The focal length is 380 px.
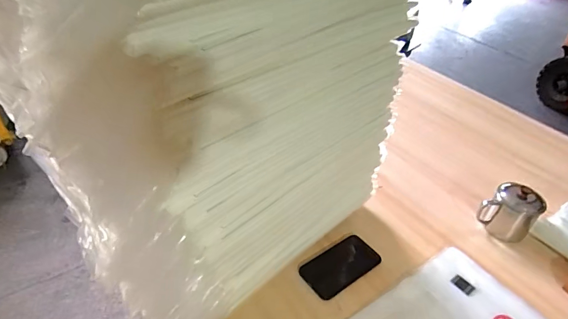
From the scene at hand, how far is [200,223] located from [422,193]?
2.062ft

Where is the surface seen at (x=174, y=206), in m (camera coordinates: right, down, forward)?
(-0.102, 0.043, 0.349)

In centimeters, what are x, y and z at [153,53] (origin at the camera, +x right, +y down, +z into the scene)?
(-8.7, -7.1, 25.1)

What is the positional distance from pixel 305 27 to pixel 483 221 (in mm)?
637

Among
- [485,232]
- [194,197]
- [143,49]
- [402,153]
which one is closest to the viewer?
[143,49]

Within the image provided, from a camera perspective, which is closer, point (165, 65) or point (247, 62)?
point (165, 65)

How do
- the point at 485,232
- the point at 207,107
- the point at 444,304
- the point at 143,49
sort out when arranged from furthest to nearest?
the point at 485,232, the point at 444,304, the point at 207,107, the point at 143,49

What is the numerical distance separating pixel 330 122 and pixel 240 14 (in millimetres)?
221

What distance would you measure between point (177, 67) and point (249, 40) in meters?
0.070

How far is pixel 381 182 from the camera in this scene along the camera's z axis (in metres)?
0.867

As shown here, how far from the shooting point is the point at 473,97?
1127mm

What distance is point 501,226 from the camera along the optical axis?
766 mm

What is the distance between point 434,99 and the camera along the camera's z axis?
1.107 metres

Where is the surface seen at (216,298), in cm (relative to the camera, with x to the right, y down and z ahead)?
(-9.0, 18.6, 50.4)

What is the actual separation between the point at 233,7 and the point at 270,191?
233mm

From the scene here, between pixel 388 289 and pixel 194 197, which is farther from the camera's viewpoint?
pixel 388 289

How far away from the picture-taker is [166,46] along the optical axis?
256mm

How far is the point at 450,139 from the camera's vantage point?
1018mm

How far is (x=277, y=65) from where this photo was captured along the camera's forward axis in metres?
0.349

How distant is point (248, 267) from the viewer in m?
0.533

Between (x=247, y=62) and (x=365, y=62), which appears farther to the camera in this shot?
(x=365, y=62)

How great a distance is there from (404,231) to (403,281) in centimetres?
12.9

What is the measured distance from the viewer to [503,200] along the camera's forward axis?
29.48 inches
